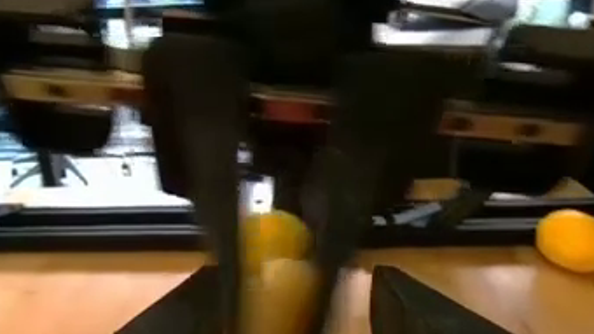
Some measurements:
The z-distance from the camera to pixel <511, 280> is 51 centimeters.
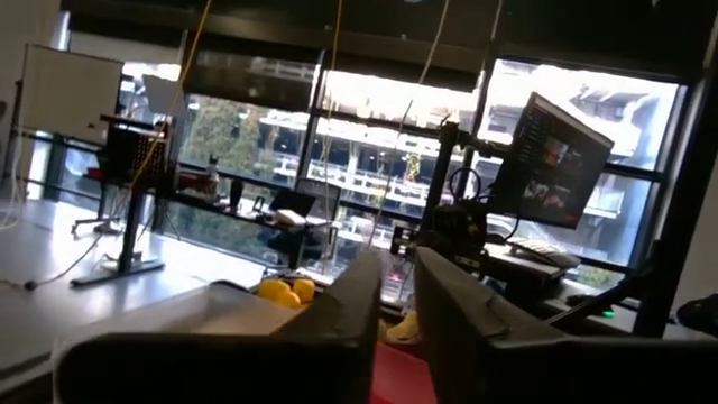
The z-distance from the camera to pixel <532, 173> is 110 centimeters.
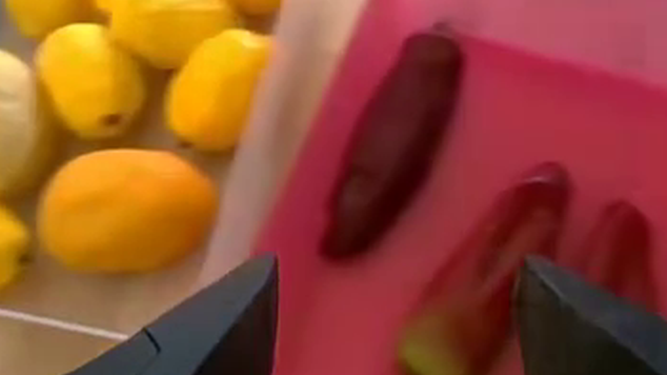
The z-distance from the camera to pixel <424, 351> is 25 centimeters.
